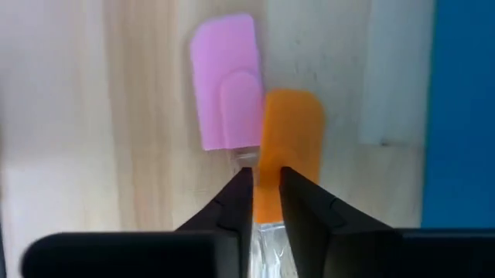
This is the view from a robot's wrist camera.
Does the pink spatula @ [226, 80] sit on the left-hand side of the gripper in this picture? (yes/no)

yes

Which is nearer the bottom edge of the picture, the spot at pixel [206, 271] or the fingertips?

the spot at pixel [206, 271]

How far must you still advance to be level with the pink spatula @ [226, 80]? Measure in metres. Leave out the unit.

0.016

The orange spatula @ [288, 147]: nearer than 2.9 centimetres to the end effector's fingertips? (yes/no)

yes

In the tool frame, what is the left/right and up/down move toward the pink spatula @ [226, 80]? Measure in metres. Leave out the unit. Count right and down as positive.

-0.020, -0.040

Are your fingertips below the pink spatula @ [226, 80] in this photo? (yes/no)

yes

